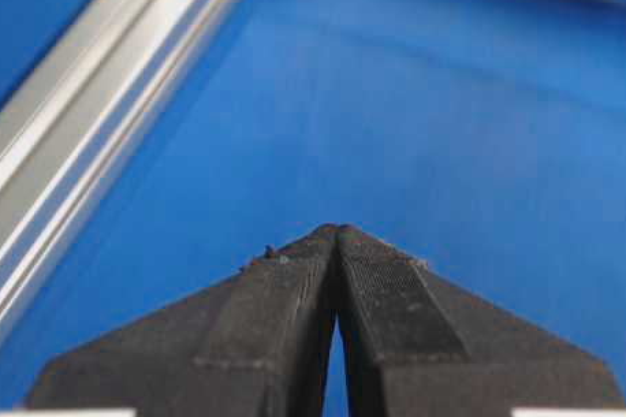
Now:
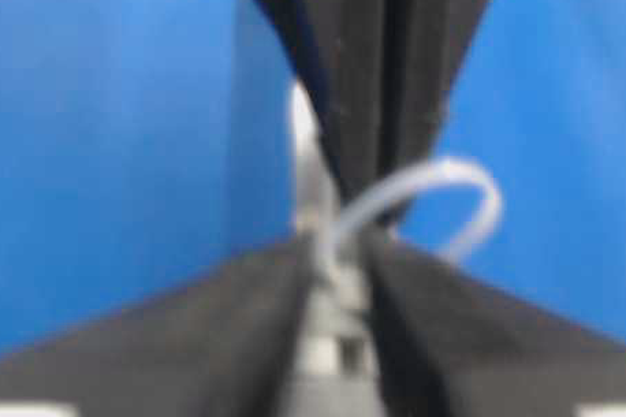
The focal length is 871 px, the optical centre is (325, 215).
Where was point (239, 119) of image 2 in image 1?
out of view
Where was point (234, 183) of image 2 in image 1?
out of view
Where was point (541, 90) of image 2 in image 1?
out of view
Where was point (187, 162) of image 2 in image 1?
out of view
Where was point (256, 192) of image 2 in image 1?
out of view
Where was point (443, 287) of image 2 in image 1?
on the gripper
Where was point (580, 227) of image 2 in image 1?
out of view
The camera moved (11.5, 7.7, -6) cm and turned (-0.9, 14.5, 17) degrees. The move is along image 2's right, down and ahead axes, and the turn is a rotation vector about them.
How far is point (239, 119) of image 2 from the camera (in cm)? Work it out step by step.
Same point in image 1: out of view, so can't triangulate
Depth by eye ≈ 31.1 cm
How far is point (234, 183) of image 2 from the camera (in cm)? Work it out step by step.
Same point in image 1: out of view, so can't triangulate
Depth by eye ≈ 29.4 cm
